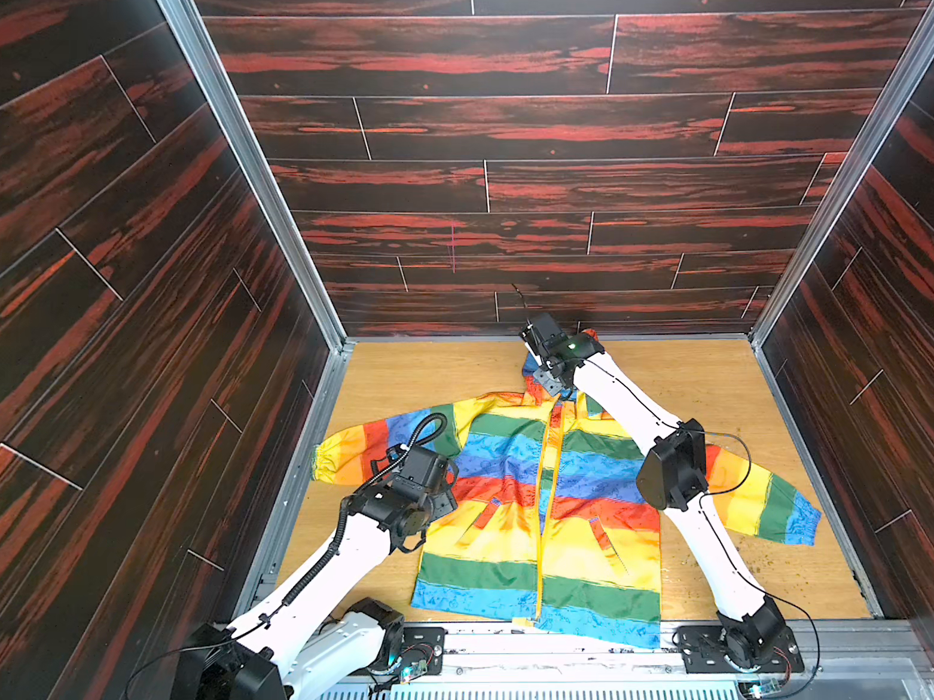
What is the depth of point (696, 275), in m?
1.088
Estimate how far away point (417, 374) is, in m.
1.162
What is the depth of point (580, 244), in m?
1.001
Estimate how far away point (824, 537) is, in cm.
88.7
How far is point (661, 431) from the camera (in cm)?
63.1
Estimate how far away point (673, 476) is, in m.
0.628
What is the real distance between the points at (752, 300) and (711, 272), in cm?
17.5
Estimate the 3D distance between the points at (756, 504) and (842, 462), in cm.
21.6
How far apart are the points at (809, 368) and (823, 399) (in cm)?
8.4
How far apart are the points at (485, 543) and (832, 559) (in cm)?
67.8
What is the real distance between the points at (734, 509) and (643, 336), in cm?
52.3
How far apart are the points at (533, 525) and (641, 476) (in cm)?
31.5
